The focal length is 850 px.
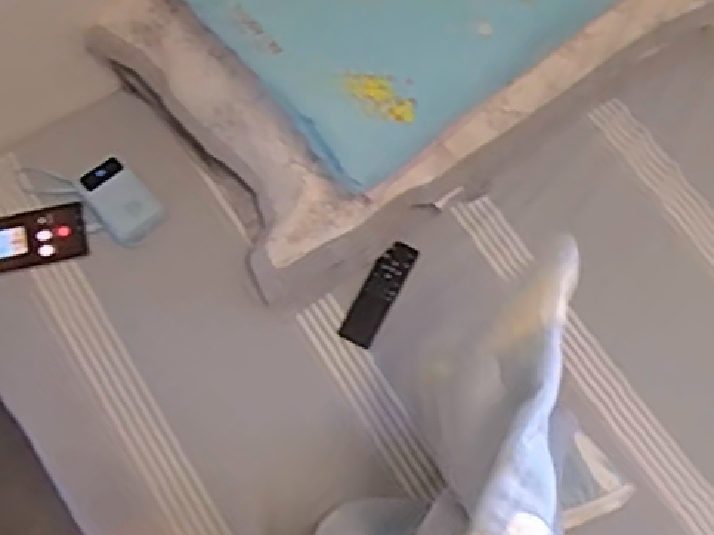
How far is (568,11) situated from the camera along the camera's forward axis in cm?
87.1

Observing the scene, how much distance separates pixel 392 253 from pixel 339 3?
1.008 feet

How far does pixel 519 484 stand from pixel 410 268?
49.9 cm

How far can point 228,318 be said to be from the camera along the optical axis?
99.0 centimetres

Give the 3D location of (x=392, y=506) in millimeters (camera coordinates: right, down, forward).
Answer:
(37, 248, 887)

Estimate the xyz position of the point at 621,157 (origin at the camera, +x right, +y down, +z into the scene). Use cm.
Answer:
(33.2, -13.8, 107.8)

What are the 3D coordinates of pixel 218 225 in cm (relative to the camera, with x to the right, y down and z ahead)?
(-16.6, -5.0, 101.7)

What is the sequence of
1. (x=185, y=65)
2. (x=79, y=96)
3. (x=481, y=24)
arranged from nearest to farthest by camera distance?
(x=481, y=24), (x=185, y=65), (x=79, y=96)

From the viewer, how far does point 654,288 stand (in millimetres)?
1058

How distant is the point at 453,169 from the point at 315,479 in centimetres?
37.7

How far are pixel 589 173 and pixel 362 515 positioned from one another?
0.50m

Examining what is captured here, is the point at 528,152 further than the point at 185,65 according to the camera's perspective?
Yes

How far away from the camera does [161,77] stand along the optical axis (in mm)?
994

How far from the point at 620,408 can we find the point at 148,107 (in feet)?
2.21

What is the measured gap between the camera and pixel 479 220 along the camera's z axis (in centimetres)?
104.3

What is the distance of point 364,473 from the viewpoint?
0.89 metres

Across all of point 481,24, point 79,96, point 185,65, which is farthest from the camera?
point 79,96

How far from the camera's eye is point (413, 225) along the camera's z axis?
1.03 metres

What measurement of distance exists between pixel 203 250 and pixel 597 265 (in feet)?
1.59

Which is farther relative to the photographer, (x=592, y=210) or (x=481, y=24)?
(x=592, y=210)

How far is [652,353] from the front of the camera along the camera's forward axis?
1082 mm

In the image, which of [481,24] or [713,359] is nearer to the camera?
[481,24]

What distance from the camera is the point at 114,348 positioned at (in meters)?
0.98
